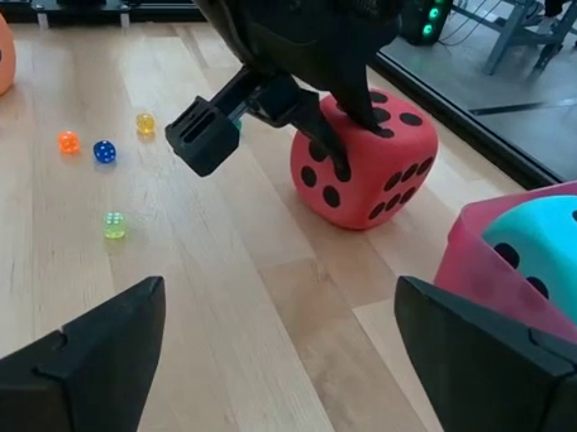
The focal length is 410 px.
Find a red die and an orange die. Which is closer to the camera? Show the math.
Red die: pixel (391, 153), depth ≈ 26.5 cm
Orange die: pixel (67, 138), depth ≈ 34.7 cm
Compare the depths: 26.5 < 34.7
Answer: red die
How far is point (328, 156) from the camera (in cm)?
28.2
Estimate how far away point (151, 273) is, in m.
0.27
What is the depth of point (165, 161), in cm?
35.7
